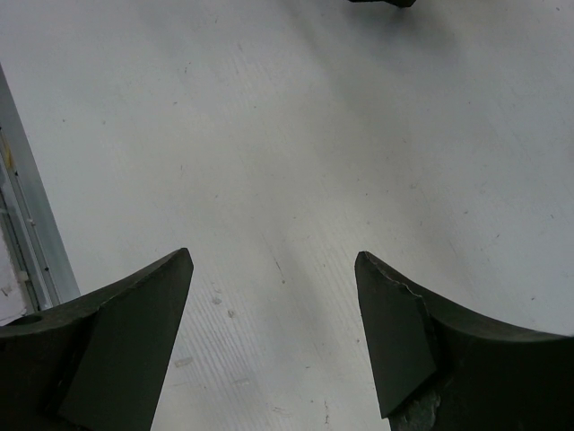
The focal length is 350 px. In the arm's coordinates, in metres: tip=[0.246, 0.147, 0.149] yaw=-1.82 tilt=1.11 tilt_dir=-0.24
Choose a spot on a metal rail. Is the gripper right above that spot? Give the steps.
Metal rail: pixel (27, 224)
Going straight down, the gripper lands at: (282, 279)
Error right in the image ≈ -0.223 m
Error up in the image ≈ 0.046 m
Image right, in the arm's axes = (cos(yaw), sin(yaw)) = (cos(-1.82), sin(-1.82)) = (-0.247, -0.969)
Image up, in the arm's axes = (-sin(yaw), cos(yaw)) = (0.969, -0.247)
Move = error right · image right + error up · image up = -0.223 · (-0.247, -0.969) + 0.046 · (0.969, -0.247) = (0.100, 0.205) m
Target = tip + move = (0.246, 0.147) + (0.100, 0.205) = (0.346, 0.352) m
Length of the move = √(0.100² + 0.205²) = 0.228 m
Lined up (within 0.02 m)? 0.228 ≥ 0.02, so no
